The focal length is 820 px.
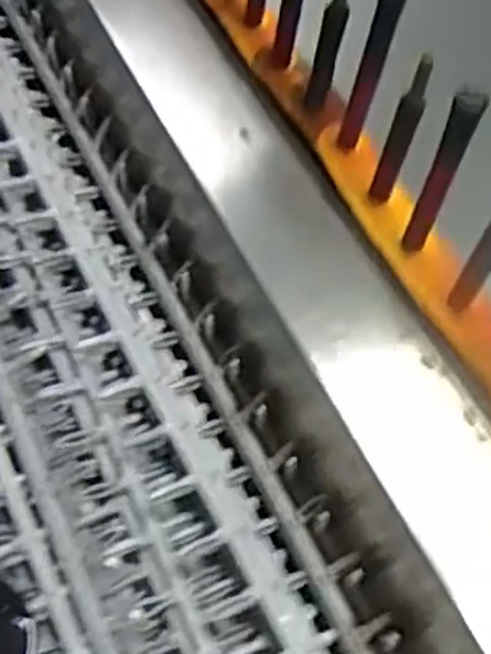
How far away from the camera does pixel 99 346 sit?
67.3 centimetres

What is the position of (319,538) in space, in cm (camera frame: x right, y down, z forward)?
(5.5, 15.9, 62.3)

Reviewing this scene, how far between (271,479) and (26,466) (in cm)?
19.1

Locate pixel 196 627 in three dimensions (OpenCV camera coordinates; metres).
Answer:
(-0.036, 0.215, 0.590)

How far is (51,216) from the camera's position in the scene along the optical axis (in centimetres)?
72.6

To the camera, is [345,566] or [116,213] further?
[116,213]

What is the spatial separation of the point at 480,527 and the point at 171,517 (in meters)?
0.233

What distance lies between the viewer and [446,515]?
534 millimetres

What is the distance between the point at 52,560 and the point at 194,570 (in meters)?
0.104

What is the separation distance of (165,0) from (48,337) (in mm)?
339

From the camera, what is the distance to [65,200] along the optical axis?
759 millimetres

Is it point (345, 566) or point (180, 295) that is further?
point (180, 295)

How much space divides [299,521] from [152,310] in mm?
242

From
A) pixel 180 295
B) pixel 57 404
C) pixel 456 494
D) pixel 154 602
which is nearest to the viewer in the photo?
pixel 456 494

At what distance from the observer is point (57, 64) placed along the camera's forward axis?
851 millimetres

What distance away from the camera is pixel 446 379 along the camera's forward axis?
0.562 metres

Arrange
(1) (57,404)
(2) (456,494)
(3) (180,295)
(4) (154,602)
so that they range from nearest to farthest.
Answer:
(2) (456,494), (4) (154,602), (1) (57,404), (3) (180,295)

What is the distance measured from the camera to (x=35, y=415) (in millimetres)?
664

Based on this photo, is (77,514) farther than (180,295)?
No

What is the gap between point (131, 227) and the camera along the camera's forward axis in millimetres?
776

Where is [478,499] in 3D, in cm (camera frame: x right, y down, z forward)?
(14.6, 10.9, 53.1)

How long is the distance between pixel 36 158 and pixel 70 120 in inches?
3.75

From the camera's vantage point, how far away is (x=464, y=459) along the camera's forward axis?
54.4 cm
